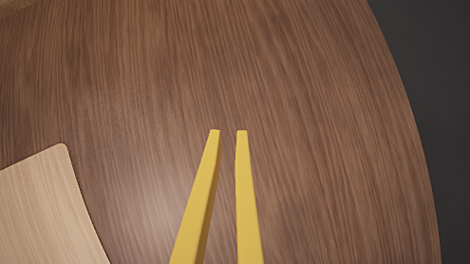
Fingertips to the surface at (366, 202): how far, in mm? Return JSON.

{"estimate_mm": 160}

